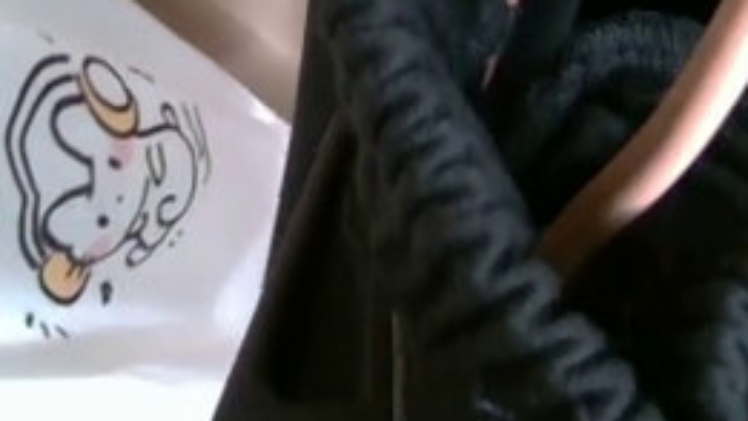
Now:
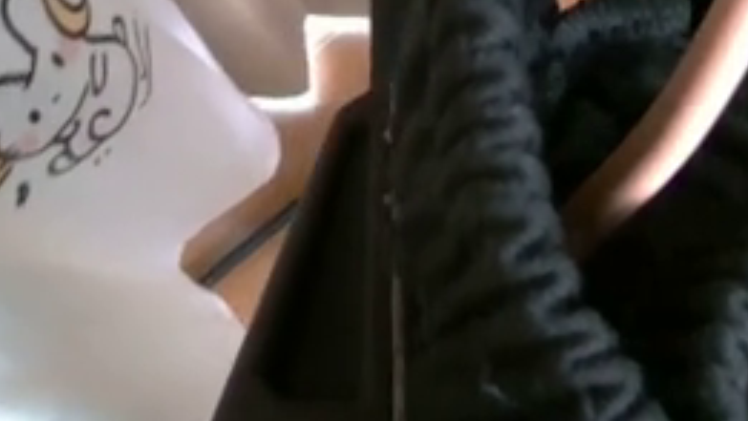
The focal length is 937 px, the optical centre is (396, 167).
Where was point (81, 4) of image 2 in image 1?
[128, 102]
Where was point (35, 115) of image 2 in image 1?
[103, 220]
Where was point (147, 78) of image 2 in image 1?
[205, 155]
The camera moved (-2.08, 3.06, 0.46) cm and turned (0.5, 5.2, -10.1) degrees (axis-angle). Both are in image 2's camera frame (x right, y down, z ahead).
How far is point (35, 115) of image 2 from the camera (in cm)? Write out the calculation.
Match in image 1: (103, 220)
Lens distortion: small
With the camera's turn undone = (103, 220) rotated by (-0.5, -5.2, 10.1) degrees = (1, 168)
Shift in y = 168 - 115 = 53 px
Pixels from centre = 168 - 167 = 1 px
Depth = (focal length * move down - pixels from centre * move ahead) / shift = (937 * 3.06 - 1 * 0.46) / 53 = (2867.22 - 0.46) / 53 = 2866.76 / 53 = 54.1 cm
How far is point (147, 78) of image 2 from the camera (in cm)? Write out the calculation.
Match in image 1: (205, 155)
Lens distortion: small
With the camera's turn undone = (205, 155) rotated by (-0.5, -5.2, 10.1) degrees = (120, 121)
Shift in y = 121 - 78 = 43 px
Pixels from centre = 121 - 167 = -46 px
Depth = (focal length * move down - pixels from centre * move ahead) / shift = (937 * 3.06 - (-46) * 0.46) / 43 = (2867.22 - (-21.16)) / 43 = 2888.38 / 43 = 67.2 cm
